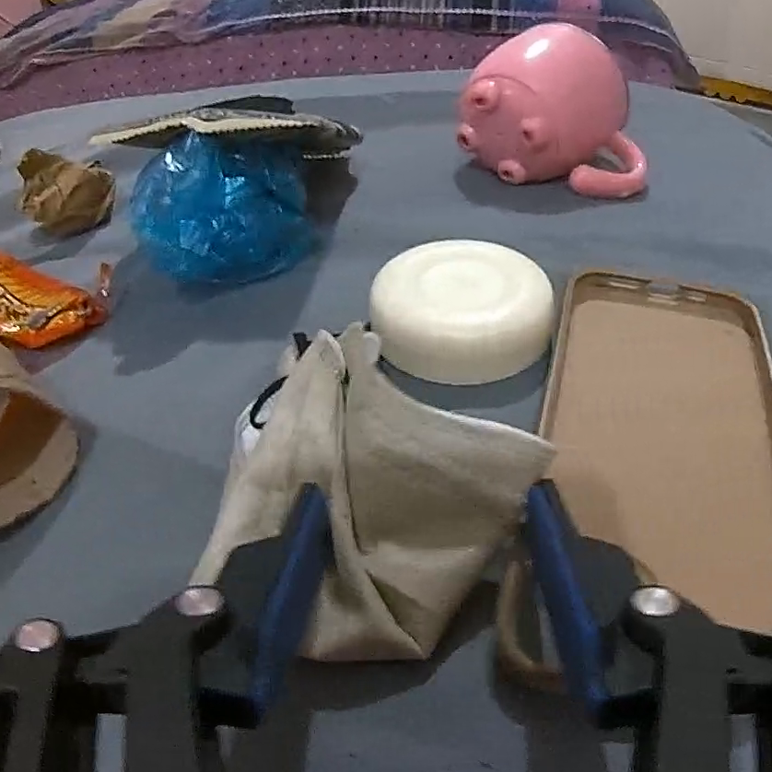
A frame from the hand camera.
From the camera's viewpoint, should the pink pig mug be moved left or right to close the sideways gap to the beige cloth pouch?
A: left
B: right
A: left
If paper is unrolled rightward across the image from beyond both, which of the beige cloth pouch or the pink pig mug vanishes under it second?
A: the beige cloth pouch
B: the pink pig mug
B: the pink pig mug
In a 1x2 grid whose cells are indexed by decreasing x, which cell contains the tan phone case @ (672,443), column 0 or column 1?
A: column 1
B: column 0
B: column 0
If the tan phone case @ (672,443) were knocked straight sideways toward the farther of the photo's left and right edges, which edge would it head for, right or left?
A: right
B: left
B: left
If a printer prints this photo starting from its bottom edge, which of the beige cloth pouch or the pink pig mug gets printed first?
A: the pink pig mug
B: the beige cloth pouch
B: the beige cloth pouch
